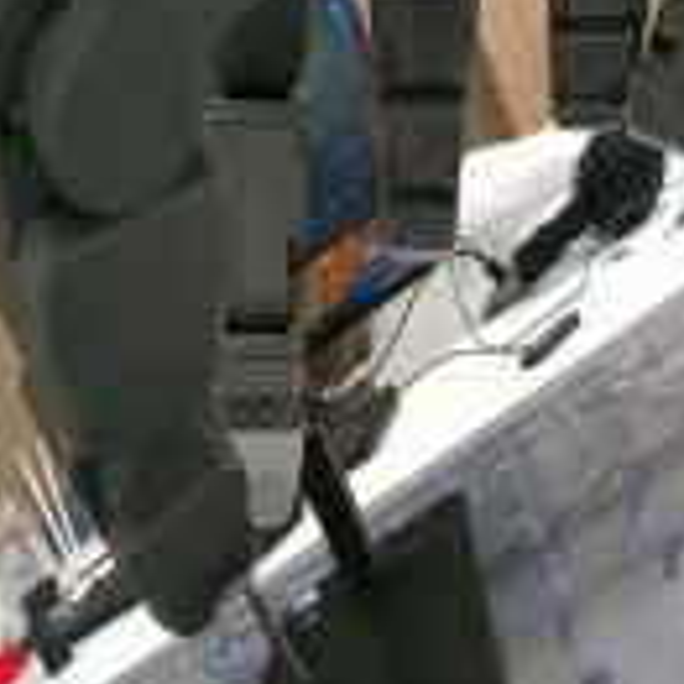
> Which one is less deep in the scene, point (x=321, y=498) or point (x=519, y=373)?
Point (x=321, y=498).
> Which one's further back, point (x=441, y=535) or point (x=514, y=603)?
Point (x=441, y=535).
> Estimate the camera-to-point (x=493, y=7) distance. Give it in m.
2.346 meters.
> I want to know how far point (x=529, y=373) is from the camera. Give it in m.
0.602 meters.
